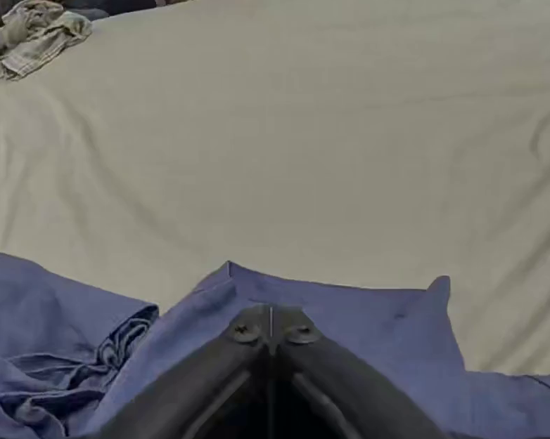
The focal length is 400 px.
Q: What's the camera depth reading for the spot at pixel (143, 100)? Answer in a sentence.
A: I'd say 50.8 cm.
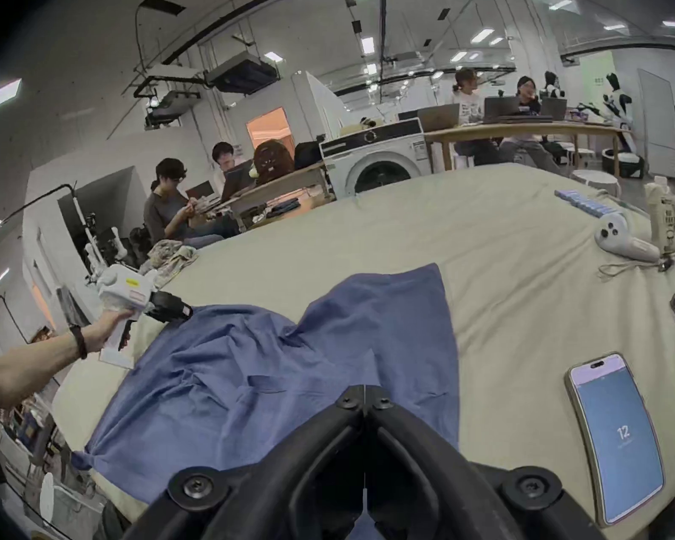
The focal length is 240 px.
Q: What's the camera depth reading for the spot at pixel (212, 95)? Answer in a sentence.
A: I'd say 443.8 cm.
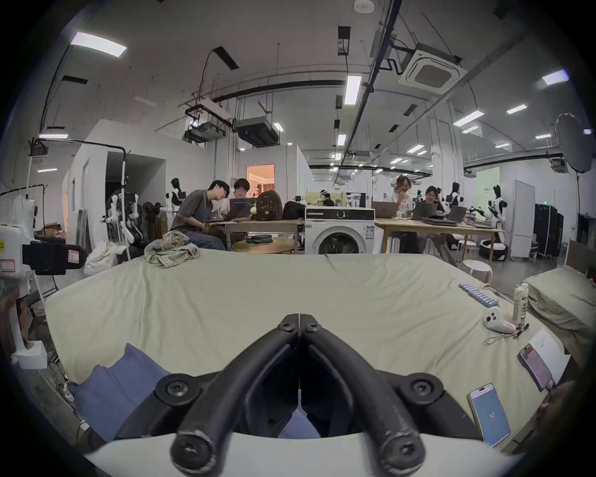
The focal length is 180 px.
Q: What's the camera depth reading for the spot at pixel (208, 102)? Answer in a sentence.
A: I'd say 306.7 cm.
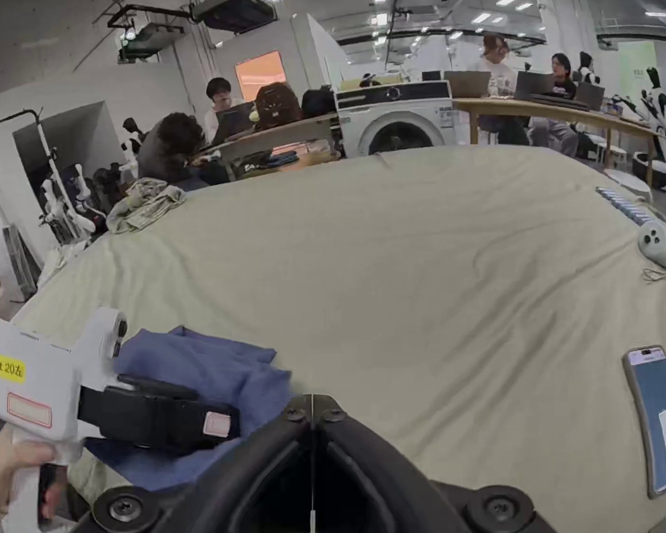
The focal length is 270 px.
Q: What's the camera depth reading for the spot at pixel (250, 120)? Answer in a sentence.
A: I'd say 142.7 cm.
